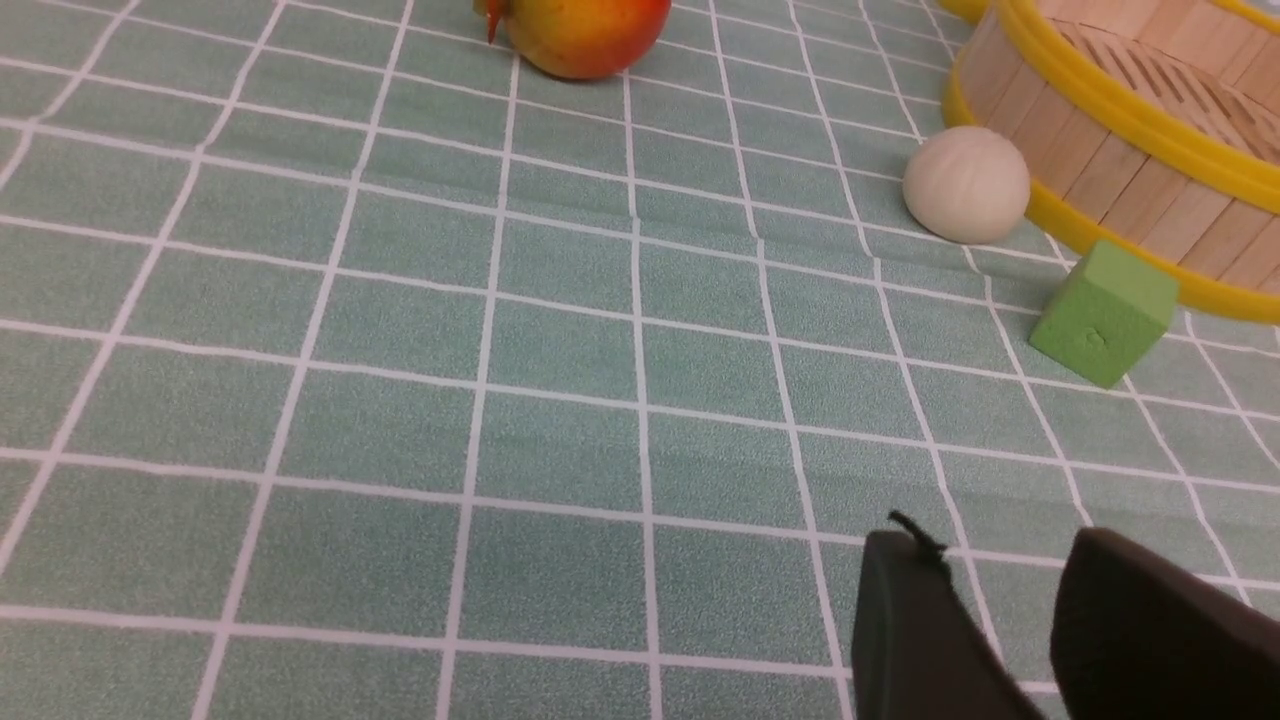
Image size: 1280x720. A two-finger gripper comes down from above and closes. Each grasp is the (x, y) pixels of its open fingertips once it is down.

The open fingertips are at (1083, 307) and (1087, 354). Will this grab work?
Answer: No

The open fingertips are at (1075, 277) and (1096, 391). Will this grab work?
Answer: Yes

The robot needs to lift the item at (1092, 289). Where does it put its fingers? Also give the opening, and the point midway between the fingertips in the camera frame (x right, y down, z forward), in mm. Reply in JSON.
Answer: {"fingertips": [[1019, 288], [1156, 370]], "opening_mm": 56, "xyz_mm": [166, -16, 342]}

